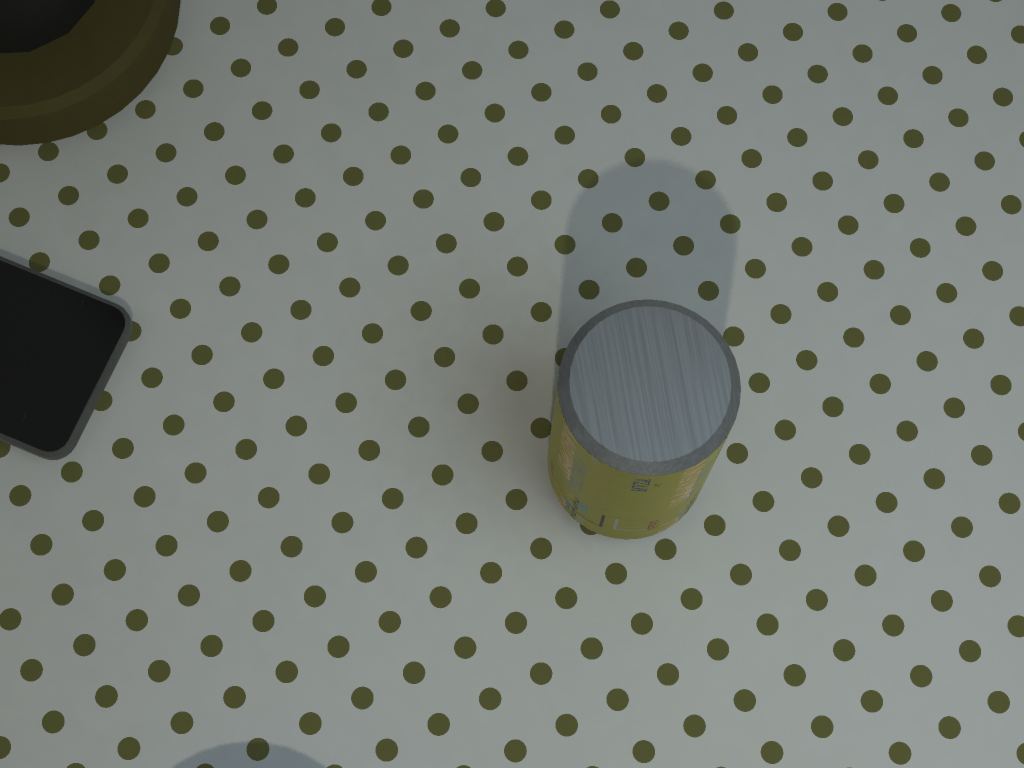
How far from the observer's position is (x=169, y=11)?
2.640ft

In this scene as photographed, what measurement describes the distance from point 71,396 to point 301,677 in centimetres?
15.3

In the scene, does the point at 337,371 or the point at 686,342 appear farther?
the point at 337,371

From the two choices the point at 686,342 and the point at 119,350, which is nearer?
the point at 686,342

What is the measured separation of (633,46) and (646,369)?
0.23 meters

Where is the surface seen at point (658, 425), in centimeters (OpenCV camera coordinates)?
(5.2, 1.5, 65.1)

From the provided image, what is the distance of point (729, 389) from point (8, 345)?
12.39 inches

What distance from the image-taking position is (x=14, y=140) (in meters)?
0.80

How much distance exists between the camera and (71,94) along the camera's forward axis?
78.0cm

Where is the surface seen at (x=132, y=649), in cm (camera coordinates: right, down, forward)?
(-15.5, 10.8, 74.8)

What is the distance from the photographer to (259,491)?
2.517 ft

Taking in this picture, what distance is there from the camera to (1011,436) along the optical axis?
778 millimetres

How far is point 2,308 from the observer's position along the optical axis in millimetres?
779

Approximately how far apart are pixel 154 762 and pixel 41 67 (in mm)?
296

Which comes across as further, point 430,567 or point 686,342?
point 430,567

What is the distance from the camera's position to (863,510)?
76.8 centimetres

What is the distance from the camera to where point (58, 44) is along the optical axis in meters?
0.79
